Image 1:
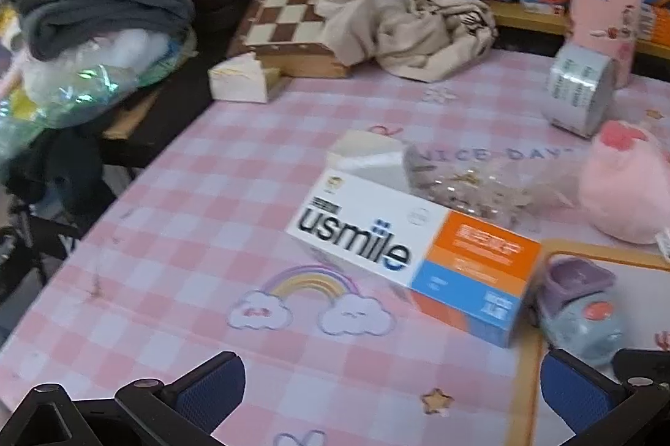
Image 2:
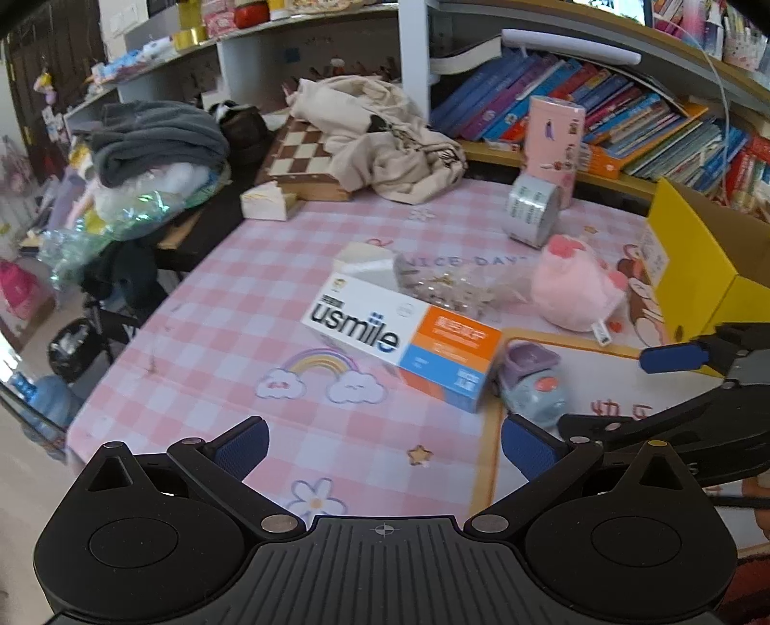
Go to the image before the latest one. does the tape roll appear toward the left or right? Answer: right
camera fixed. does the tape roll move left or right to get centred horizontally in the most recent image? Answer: left
